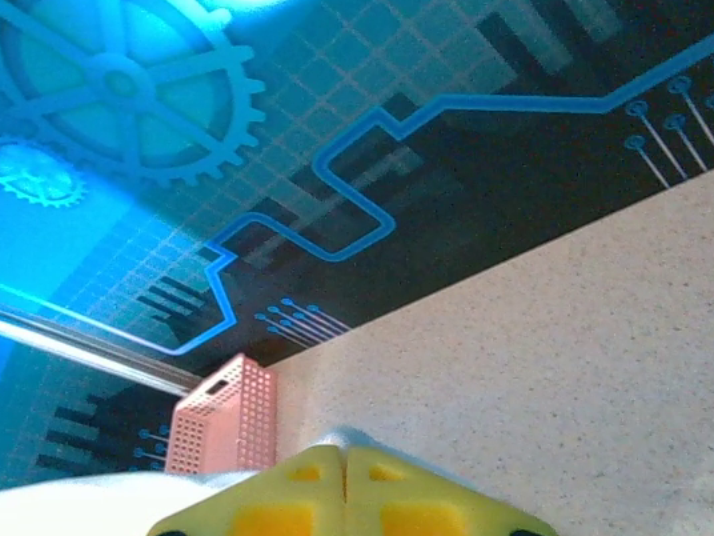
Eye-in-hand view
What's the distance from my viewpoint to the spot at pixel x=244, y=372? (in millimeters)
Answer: Roughly 926 millimeters.
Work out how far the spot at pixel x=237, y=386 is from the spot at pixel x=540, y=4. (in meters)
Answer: Best guess: 0.811 meters.
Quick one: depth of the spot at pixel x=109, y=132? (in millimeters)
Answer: Looks like 563 millimeters.
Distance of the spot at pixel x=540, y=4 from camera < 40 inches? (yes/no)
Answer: Yes.
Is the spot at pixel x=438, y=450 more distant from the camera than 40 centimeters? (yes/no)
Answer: Yes.
